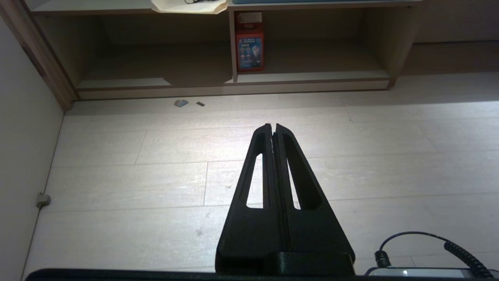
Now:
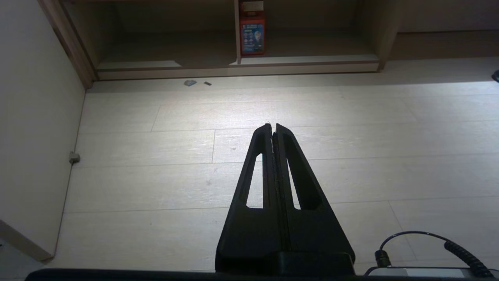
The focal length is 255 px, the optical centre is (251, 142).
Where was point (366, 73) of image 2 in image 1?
[375, 90]
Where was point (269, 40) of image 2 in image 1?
[268, 54]
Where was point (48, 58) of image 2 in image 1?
[12, 83]
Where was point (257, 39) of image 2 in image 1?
[255, 54]
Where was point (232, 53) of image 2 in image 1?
[227, 69]
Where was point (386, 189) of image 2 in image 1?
[407, 239]
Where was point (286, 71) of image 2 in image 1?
[287, 89]
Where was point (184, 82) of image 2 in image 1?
[175, 103]
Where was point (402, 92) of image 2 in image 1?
[417, 114]
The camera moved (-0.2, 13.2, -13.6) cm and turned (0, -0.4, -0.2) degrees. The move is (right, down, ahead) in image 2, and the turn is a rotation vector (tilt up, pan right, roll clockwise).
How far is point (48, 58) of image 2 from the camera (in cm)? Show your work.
In image 1: (12, 83)
Lens distortion: small
Without the rotation = (12, 83) rotated by (0, 0.4, 0.2) degrees = (16, 83)
Disparity in x = 16 − 48 = -32 px
Pixels from centre = 16 − 251 = -235 px
Depth = (focal length × move right − pixels from centre × move ahead) ÷ disparity = (255 × (-0.2) − (-235) × (-13.6)) ÷ (-32) = (-51 − 3196) ÷ (-32) = -3247 ÷ (-32) = 101.5 cm
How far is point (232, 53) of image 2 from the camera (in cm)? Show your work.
In image 1: (227, 69)
Lens distortion: small
Without the rotation = (227, 69) rotated by (0, 0.4, 0.2) degrees = (229, 69)
Disparity in y = 69 − 53 = 16 px
Pixels from centre = 69 − 142 = -73 px
Depth = (focal length × move down − pixels from centre × move ahead) ÷ disparity = (255 × 13.2 − (-73) × (-13.6)) ÷ 16 = (3366 − 992.8) ÷ 16 = 2373.2 ÷ 16 = 148.3 cm
